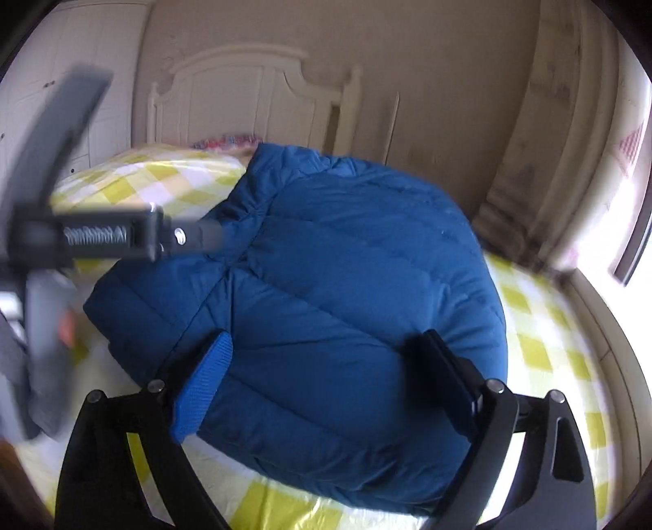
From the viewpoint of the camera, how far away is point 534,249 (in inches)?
18.41

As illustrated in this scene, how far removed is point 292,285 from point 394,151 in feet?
3.231

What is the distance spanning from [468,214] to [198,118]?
1.399 meters

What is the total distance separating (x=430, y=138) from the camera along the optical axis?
0.849 meters

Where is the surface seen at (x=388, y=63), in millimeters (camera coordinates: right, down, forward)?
(247, -812, 729)

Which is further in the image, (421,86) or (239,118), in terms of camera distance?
(239,118)

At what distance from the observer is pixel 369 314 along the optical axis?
0.401ft

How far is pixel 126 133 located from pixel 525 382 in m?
2.303

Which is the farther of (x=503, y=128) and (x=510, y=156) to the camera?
(x=503, y=128)

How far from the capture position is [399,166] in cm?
95.3

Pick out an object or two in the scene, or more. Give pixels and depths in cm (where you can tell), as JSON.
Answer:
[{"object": "headboard", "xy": [247, 93], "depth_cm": 92.8}, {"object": "yellow-checked bed", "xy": [546, 359]}, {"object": "blue jacket", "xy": [327, 294], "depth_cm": 12.6}]

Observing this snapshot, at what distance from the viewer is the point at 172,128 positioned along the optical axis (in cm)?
110.8

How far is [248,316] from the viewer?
0.116m

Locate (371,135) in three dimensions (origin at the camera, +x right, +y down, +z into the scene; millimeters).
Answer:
(190, -547, 920)

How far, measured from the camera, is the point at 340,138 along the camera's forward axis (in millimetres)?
957

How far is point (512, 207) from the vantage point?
59.7cm

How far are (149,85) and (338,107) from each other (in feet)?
4.332
